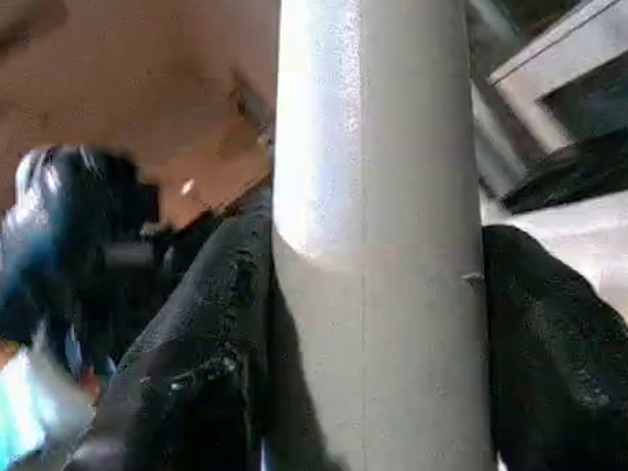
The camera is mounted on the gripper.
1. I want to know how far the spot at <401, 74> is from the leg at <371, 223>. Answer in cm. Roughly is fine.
about 3 centimeters
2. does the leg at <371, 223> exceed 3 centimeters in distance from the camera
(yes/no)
yes
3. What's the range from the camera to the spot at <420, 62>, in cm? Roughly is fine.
about 9 centimeters
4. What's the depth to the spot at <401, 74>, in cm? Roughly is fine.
about 9 centimeters
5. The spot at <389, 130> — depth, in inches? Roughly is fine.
about 3 inches
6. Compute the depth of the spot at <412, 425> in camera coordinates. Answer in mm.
about 77 millimeters
